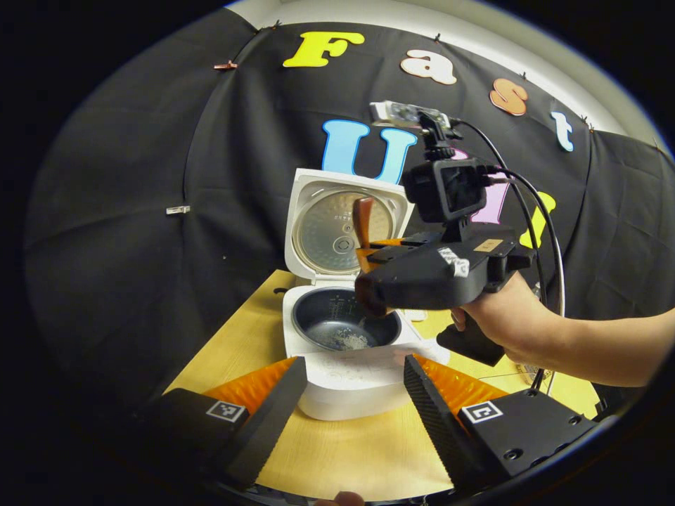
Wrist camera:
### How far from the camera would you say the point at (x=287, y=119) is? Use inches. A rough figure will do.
25in

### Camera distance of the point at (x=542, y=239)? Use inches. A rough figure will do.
27in

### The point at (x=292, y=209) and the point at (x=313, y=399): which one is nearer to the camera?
The point at (x=313, y=399)

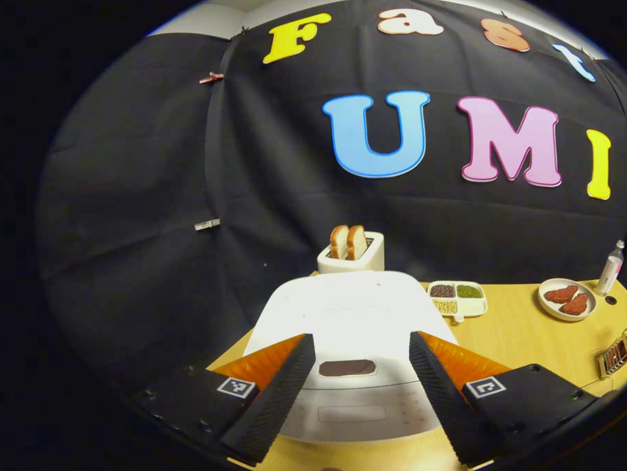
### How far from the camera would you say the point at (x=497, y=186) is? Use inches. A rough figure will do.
17in

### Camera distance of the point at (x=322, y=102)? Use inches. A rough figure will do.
22in

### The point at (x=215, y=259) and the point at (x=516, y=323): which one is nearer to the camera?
The point at (x=516, y=323)

